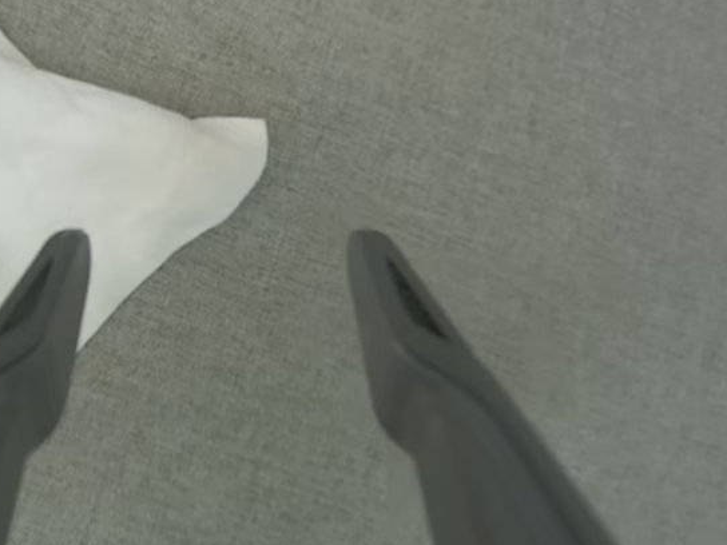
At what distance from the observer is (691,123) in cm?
22.1

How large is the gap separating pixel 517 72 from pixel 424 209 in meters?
0.049

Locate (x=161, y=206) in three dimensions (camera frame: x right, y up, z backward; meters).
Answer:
(-0.048, 0.016, -0.150)

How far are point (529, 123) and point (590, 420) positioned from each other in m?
0.088

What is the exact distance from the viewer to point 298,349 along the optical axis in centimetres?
17.4

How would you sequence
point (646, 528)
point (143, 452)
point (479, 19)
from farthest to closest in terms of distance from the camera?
1. point (646, 528)
2. point (479, 19)
3. point (143, 452)

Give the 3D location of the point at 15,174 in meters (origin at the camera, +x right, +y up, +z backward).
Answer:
(-0.080, 0.022, -0.137)

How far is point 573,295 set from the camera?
206 mm

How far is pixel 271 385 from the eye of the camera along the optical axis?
17.2cm

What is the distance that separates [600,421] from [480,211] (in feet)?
0.239

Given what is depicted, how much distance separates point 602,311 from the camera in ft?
0.691

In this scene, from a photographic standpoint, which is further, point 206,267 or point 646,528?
point 646,528

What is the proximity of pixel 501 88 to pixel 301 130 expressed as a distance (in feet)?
0.201

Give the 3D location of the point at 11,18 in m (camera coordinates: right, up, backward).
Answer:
(-0.084, 0.062, -0.140)

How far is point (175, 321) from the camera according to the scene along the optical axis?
0.161m

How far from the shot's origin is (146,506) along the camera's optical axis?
16.2 cm

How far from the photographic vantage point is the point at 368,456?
0.606ft

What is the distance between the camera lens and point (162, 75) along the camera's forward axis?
0.508 feet

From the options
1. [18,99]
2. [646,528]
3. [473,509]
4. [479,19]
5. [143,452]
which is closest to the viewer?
[473,509]

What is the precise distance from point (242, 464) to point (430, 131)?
10.3cm

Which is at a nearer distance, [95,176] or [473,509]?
[473,509]

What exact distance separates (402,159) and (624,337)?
87mm
